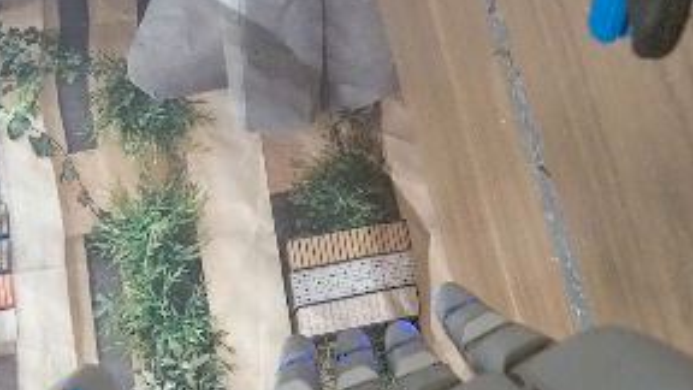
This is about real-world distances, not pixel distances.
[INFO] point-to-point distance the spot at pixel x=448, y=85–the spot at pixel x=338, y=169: 6.3 in
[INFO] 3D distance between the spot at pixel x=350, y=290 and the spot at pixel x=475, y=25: 10.1 in
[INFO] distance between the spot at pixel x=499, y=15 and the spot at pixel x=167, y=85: 14.0 in
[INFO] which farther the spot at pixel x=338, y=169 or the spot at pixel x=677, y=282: The spot at pixel x=338, y=169
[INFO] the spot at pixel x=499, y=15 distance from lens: 11.2 in
